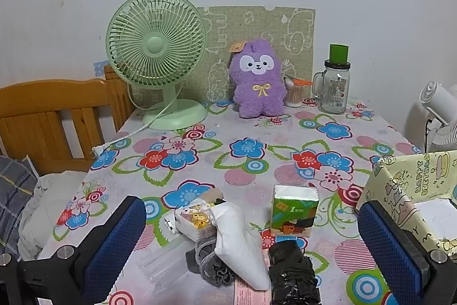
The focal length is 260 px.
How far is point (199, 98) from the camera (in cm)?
78.3
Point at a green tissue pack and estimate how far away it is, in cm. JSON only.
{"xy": [295, 210], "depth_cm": 28.8}
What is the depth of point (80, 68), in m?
0.68
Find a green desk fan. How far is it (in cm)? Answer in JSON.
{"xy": [157, 51], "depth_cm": 48.2}
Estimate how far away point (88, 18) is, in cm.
62.0
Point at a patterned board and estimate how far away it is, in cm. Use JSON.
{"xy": [290, 30], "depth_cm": 72.9}
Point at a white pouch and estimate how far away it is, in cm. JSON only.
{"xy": [240, 240], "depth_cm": 22.8}
